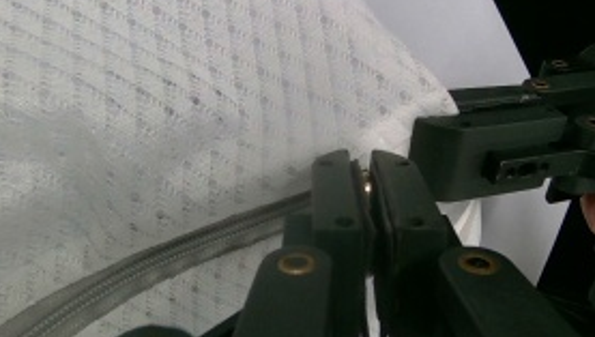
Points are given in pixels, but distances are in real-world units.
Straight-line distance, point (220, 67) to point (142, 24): 2.4 cm.
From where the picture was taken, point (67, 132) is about 11.6 cm away.
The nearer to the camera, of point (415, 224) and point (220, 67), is point (415, 224).
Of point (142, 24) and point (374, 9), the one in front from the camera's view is point (142, 24).
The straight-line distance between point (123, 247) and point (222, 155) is 3.6 cm.
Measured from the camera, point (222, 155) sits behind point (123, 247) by 2.3 cm.
